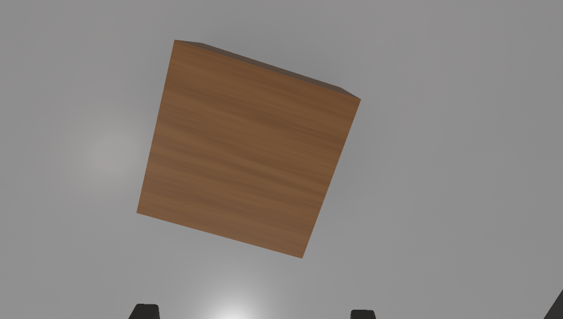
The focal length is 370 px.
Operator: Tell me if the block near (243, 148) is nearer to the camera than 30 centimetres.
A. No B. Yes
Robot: B
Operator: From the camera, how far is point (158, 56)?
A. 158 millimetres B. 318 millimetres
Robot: A
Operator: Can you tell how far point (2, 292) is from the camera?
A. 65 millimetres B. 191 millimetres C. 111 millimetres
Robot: B
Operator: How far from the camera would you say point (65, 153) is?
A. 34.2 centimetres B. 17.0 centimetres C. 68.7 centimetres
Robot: B
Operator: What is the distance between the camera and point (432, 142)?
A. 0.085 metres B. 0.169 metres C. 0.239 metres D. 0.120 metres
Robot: B
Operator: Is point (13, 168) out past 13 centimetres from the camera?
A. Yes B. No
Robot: A
